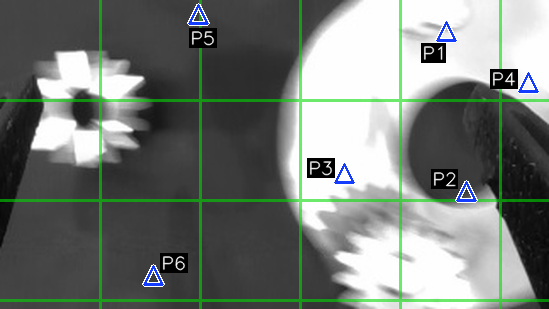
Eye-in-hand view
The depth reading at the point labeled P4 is 22.4cm.
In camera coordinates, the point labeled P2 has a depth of 23.2cm.
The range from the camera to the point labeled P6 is 22.3cm.
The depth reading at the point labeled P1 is 21.8cm.
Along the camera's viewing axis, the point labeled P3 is 22.0cm out.
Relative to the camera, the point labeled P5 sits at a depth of 20.9cm.
